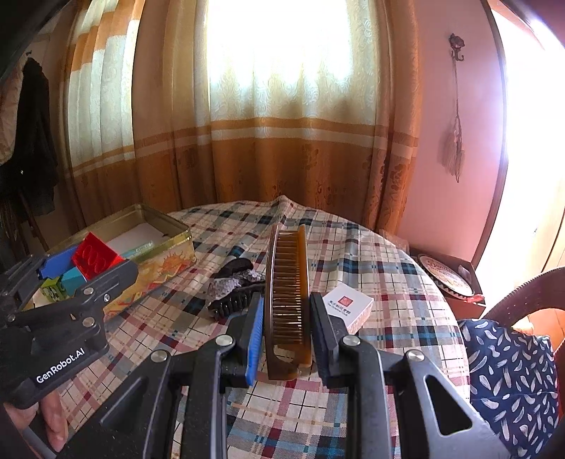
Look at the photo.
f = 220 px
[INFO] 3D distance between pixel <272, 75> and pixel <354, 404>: 70.5 cm
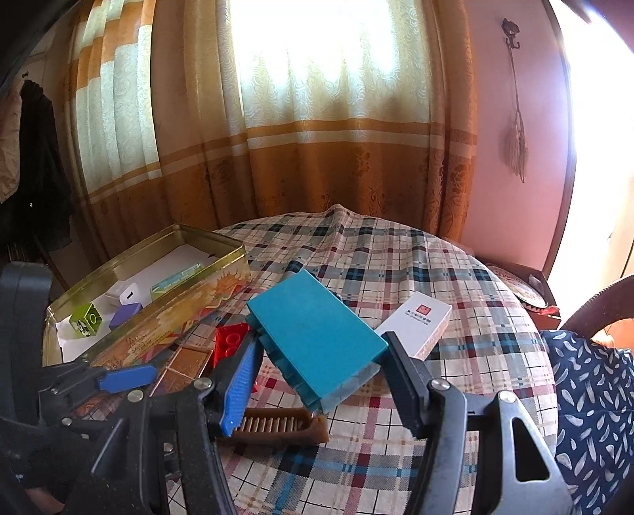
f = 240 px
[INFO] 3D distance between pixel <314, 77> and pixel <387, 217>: 45.9 cm
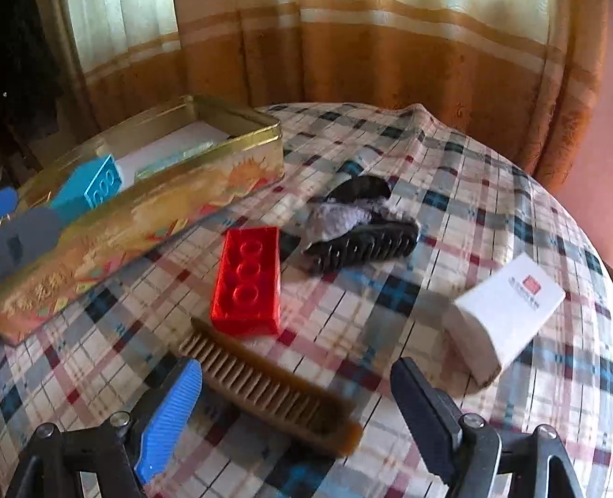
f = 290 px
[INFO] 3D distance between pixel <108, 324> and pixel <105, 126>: 144.0 cm
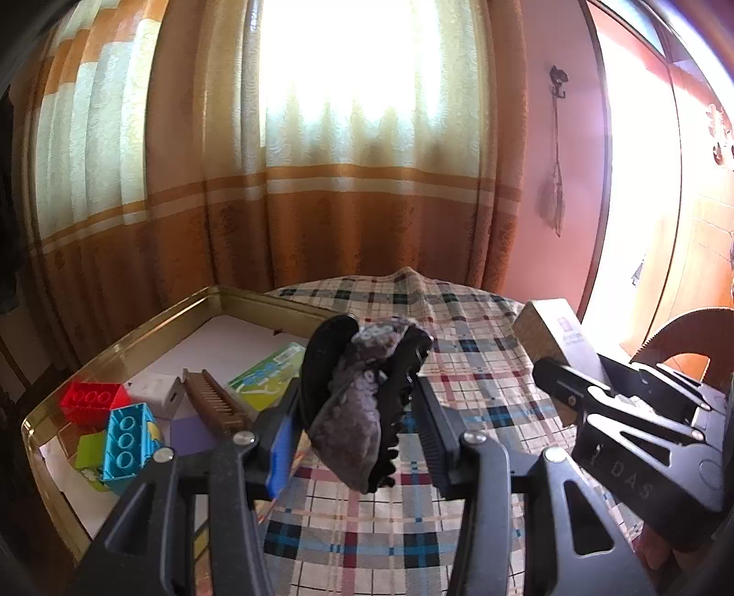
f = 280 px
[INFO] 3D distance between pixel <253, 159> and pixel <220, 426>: 60.8 cm
